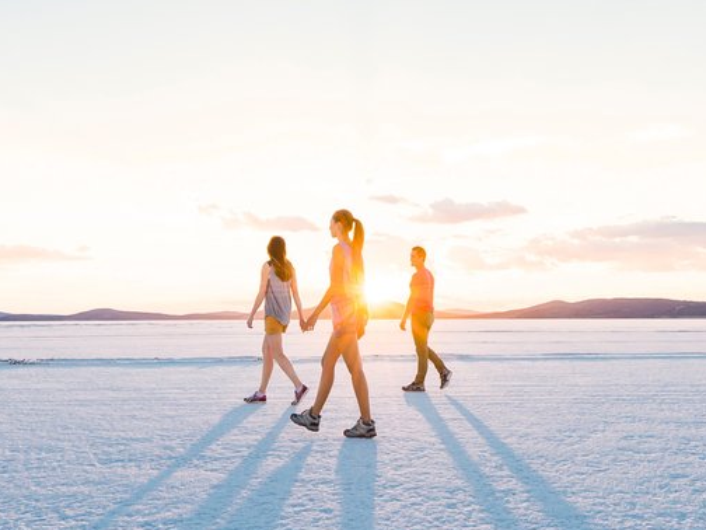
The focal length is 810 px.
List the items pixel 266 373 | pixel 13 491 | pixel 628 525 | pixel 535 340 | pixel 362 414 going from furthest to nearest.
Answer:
pixel 535 340
pixel 266 373
pixel 362 414
pixel 13 491
pixel 628 525

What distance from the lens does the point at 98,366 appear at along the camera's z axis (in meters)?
17.5

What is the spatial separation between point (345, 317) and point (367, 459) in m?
1.57

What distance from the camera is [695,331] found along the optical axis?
40470mm

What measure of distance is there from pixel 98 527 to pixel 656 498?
3.56m

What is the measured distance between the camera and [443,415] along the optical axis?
31.3 feet

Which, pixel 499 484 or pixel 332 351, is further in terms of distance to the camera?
pixel 332 351

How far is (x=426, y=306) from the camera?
11892 millimetres

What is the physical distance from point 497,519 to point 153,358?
53.4ft

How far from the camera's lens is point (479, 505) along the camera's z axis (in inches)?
206

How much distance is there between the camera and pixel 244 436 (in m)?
8.05

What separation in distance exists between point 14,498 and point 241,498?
1549 mm

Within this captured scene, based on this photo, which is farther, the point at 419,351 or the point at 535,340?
the point at 535,340

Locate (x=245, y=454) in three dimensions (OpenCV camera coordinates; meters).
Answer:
(-0.92, 1.64, 7.04)

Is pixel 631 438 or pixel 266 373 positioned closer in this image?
pixel 631 438

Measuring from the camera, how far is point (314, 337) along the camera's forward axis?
128ft

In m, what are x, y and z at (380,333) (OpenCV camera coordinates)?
(1.47, 3.69, 43.90)

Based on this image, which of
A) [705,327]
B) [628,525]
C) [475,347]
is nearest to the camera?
[628,525]

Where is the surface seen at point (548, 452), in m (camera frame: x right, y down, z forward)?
(1.71, 1.64, 7.12)

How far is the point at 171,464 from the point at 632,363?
13.3 meters

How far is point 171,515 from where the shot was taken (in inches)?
198

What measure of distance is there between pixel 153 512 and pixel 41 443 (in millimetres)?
3155

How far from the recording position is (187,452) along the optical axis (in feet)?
23.5
